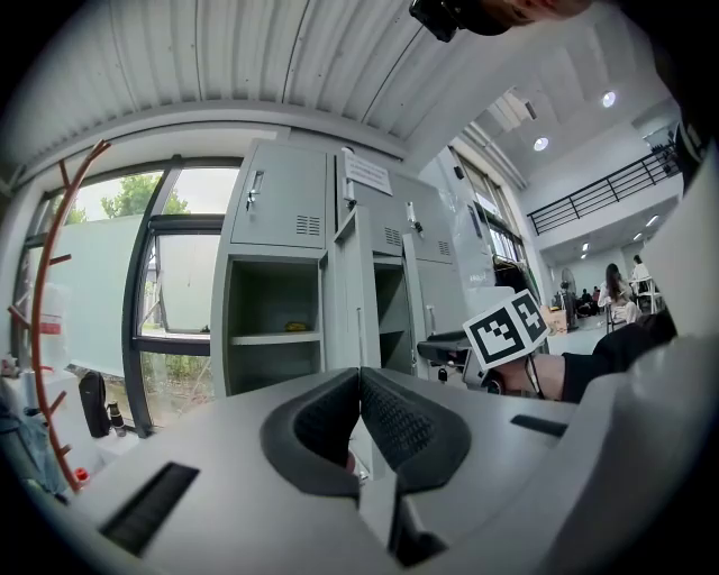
(1) What depth would a depth sensor at the camera report for the spot at [367, 372]?
(A) 51 millimeters (B) 14 millimeters (C) 27 millimeters (D) 99 millimeters
Solution: (D) 99 millimeters
(2) Can you tell if the spot at [356, 185] is closer to the camera than the spot at [281, 176]?
(A) No (B) Yes
Solution: (A) No
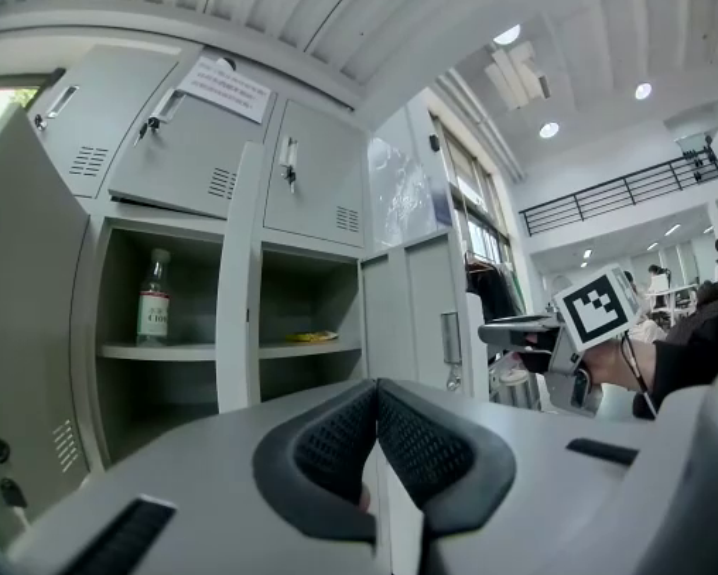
(3) What depth would a depth sensor at the camera report for the spot at [417, 86]?
(A) 1896 millimeters (B) 1067 millimeters
Solution: (B) 1067 millimeters
(4) Can you tell if the spot at [515, 127] is closer to the camera than the spot at [400, 198]?
(A) No (B) Yes
Solution: (A) No
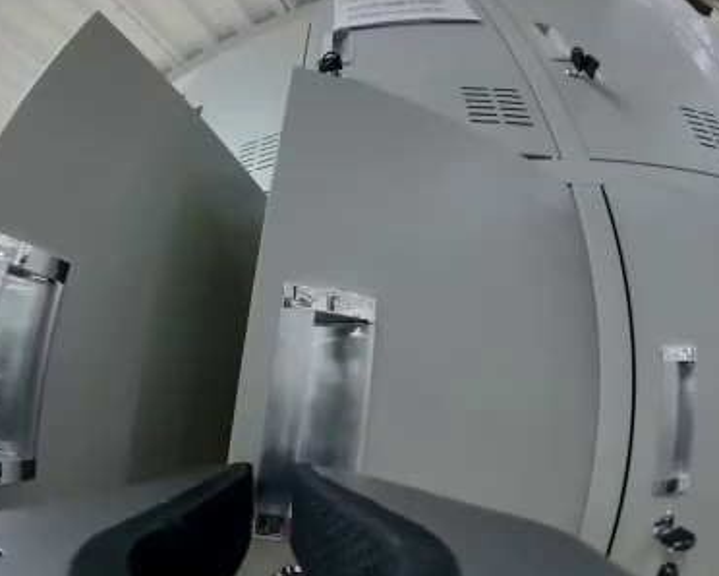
(5) What depth would a depth sensor at the camera report for the spot at [518, 130]?
(A) 598 millimeters (B) 286 millimeters (C) 1250 millimeters
Solution: (B) 286 millimeters
(6) Can you tell if the spot at [236, 470] is closer to the camera than the spot at [285, 300]?
(A) No (B) Yes
Solution: (B) Yes
